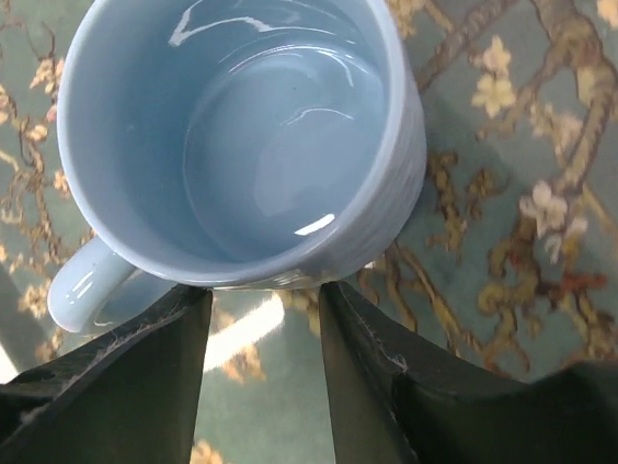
[INFO] the surface at (x=483, y=200) distance from viewpoint: 18.3 cm
[INFO] the surface at (x=263, y=359) distance to camera: 19.6 cm
[INFO] the surface at (x=228, y=115) distance from viewpoint: 15.3 cm
[INFO] the surface at (x=312, y=312) camera distance: 19.3 cm
